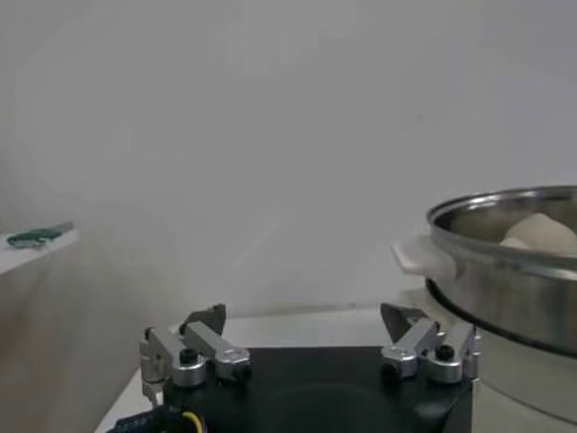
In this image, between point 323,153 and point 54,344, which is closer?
point 323,153

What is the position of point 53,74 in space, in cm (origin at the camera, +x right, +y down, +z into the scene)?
(-40.8, -24.5, 66.1)

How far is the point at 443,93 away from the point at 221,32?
37.5 centimetres

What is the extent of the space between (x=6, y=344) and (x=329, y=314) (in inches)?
25.96

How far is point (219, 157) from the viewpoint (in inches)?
26.42

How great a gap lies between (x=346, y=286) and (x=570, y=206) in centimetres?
36.3

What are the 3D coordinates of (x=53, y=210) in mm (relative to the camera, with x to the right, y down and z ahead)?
(-438, -12, 710)

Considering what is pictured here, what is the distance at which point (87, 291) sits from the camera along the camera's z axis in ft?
2.420

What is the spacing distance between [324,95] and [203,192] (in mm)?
266

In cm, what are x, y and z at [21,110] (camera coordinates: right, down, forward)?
(-47.5, -18.9, 67.7)

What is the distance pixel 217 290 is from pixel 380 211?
0.329 meters

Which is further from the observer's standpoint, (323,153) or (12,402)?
(12,402)

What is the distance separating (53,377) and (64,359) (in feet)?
0.163

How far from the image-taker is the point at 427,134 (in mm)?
642

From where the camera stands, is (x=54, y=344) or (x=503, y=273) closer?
(x=503, y=273)

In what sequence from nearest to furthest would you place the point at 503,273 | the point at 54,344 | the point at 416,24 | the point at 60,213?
the point at 503,273
the point at 416,24
the point at 60,213
the point at 54,344

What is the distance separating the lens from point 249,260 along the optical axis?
2.312 ft

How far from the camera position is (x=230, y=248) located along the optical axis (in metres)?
0.702

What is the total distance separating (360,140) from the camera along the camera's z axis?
650mm

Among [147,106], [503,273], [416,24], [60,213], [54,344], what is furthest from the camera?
[54,344]

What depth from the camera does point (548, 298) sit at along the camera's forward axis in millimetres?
262

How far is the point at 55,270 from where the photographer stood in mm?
733

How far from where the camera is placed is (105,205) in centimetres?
70.2
